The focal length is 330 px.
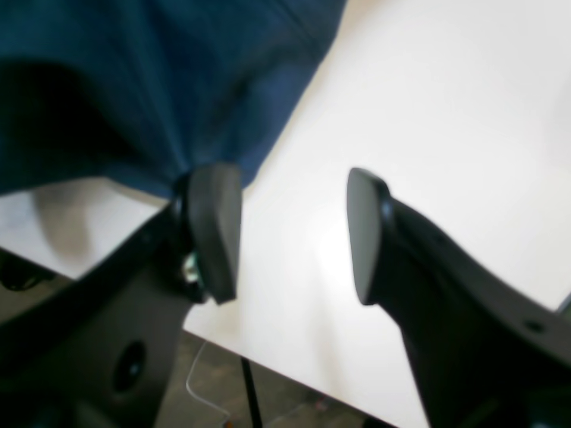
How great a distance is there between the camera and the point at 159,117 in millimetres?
144

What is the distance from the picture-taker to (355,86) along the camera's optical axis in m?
0.167

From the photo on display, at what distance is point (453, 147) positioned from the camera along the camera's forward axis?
19.2 centimetres

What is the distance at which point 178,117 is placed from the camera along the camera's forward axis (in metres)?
0.149

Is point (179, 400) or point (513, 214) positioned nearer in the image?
point (513, 214)

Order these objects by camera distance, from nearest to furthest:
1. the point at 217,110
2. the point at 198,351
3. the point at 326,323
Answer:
the point at 217,110, the point at 326,323, the point at 198,351

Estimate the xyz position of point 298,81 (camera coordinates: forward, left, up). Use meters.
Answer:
(0.157, -0.006, 0.064)

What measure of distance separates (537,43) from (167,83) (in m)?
0.205

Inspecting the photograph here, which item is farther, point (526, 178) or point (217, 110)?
point (526, 178)

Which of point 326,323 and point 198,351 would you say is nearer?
point 326,323

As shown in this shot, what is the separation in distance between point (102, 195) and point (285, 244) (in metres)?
0.095

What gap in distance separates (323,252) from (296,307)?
39 mm

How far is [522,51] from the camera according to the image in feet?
0.597

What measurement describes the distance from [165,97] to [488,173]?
0.193 meters

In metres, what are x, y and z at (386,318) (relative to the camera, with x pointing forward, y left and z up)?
(0.220, -0.069, -0.071)

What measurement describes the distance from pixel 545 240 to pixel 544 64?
12.2cm

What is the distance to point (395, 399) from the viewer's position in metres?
0.243

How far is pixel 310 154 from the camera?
173mm

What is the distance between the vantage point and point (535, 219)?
0.733ft

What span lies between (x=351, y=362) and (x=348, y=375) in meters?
0.011

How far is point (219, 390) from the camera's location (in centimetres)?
110.0

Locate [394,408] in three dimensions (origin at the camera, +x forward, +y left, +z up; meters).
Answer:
(0.246, -0.084, -0.149)

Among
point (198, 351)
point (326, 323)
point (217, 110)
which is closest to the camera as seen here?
point (217, 110)
